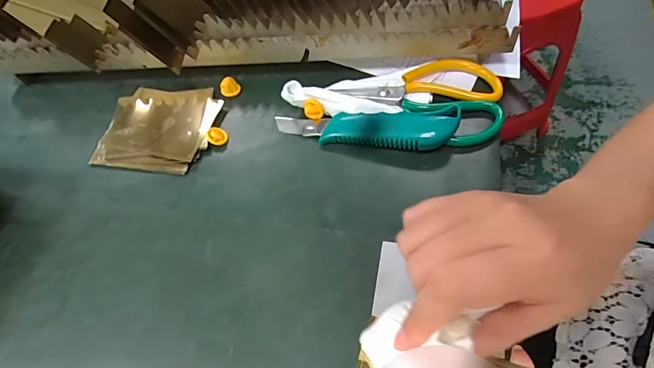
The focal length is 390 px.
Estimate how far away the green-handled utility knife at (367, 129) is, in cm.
37.5
